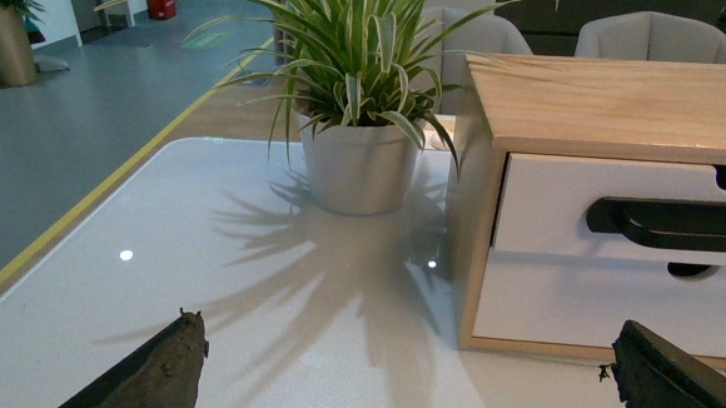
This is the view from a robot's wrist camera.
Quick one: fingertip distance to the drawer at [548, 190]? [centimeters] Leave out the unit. 27.8
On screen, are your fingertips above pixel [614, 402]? yes
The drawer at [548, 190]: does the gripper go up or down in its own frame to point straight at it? down
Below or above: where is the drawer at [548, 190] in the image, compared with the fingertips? above
